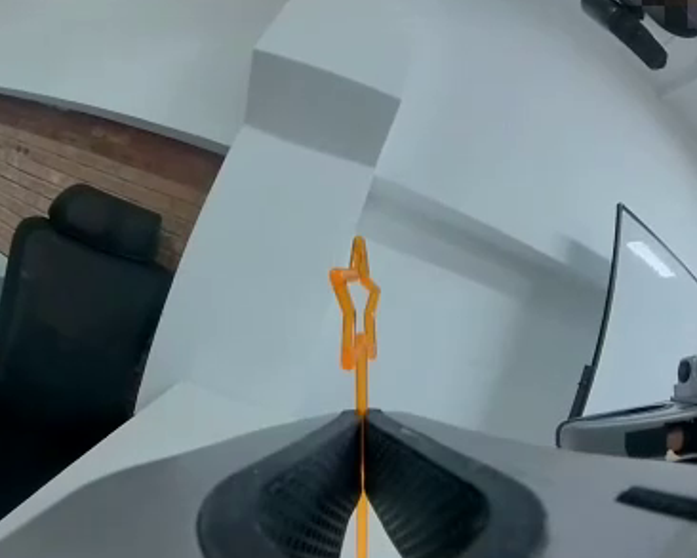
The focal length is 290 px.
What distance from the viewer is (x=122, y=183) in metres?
0.858

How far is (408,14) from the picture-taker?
2.824 ft

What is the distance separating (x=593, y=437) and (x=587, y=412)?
823 mm

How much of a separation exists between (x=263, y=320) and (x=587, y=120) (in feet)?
5.078

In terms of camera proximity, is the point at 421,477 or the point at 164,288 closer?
the point at 421,477

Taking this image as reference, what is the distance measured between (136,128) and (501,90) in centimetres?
136.8

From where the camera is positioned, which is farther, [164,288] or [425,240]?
[425,240]

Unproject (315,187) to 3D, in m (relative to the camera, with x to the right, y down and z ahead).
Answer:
(-0.090, -0.246, 0.749)

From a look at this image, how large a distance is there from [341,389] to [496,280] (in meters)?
0.678

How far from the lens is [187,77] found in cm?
76.9

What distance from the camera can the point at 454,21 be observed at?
89.8 centimetres

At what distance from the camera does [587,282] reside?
94.2cm

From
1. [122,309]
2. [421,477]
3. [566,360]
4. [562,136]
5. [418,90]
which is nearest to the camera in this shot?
[421,477]

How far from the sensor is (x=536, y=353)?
1.010 metres

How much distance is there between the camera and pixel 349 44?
2.052ft

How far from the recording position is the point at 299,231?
736mm

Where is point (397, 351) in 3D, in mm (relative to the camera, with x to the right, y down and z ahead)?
(162, 243, 936)
